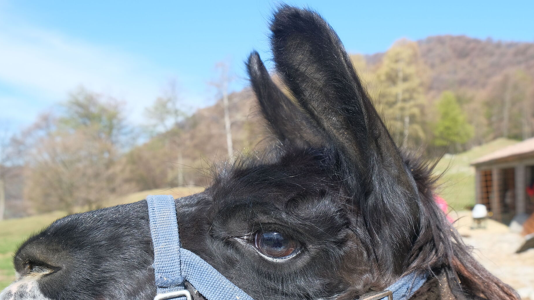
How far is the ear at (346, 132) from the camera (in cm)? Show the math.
Edge pixels: (280, 6), (409, 255)
Actual span ≈ 23.0 cm
Span in pixels = √((409 − 280)² + (255 − 6)²) = 280 px
Focal length ≈ 520 px
Distance = focal length × actual span ÷ span in pixels = 520 × 23.0 ÷ 280 = 42.7 cm
